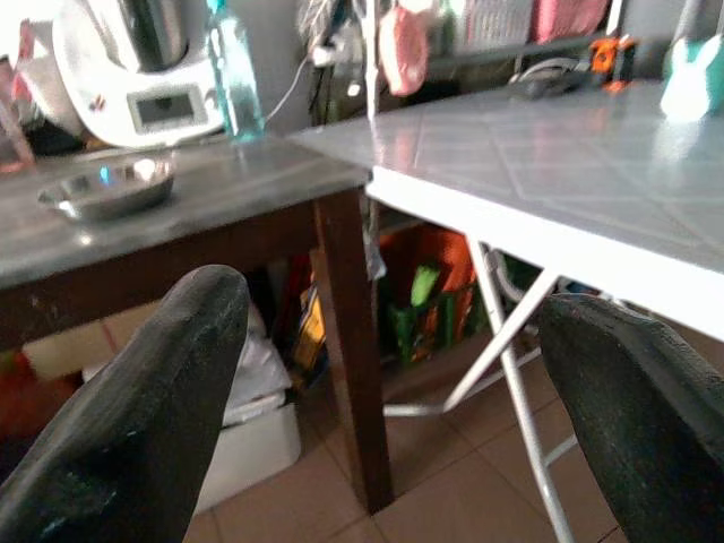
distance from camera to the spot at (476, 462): 102.2 centimetres
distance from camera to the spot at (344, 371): 73.9 centimetres
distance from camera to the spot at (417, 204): 52.7 centimetres
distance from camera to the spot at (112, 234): 48.7 centimetres
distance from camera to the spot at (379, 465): 89.3 centimetres
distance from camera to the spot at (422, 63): 89.9 centimetres
